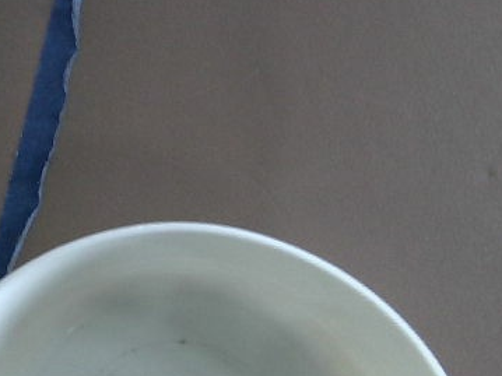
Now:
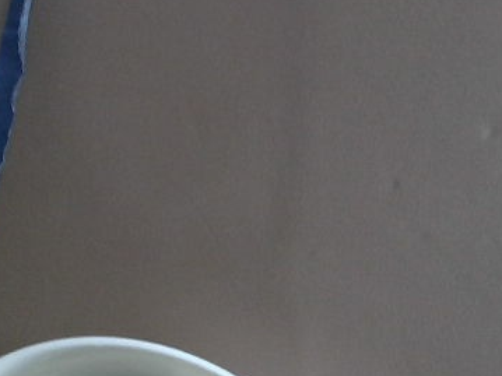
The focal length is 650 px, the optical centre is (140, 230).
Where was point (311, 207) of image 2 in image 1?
[398, 197]
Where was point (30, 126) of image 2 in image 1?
[84, 108]
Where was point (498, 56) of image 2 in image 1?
out of view
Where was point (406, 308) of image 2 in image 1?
out of view
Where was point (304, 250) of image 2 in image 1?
[391, 244]
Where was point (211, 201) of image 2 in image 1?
[289, 191]
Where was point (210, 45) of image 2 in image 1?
[286, 20]
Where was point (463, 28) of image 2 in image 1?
out of view
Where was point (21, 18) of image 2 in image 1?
out of view
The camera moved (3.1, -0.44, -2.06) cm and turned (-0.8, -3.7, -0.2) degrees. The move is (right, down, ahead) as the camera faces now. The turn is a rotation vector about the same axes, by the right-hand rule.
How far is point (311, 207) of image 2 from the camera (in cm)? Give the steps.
In image 1: (398, 197)
Lens distortion: small
Corrected for the turn = (398, 197) rotated by (0.8, 3.7, 0.2) degrees = (448, 188)
Parallax in x = 448 - 311 = 137 px
Pixels from centre = 448 - 140 = 308 px
Depth = (focal length * move right - pixels from centre * move ahead) / parallax = (650 * 3.1 - 308 * (-2.06)) / 137 = (2015 - (-634.48)) / 137 = 2649.48 / 137 = 19.3 cm
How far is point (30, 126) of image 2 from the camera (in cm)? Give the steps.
In image 1: (84, 108)
Lens distortion: small
Corrected for the turn = (84, 108) rotated by (0.8, 3.7, 0.2) degrees = (126, 99)
Parallax in x = 126 - 30 = 96 px
Pixels from centre = 126 - 140 = -14 px
Depth = (focal length * move right - pixels from centre * move ahead) / parallax = (650 * 3.1 - (-14) * (-2.06)) / 96 = (2015 - 28.84) / 96 = 1986.16 / 96 = 20.7 cm
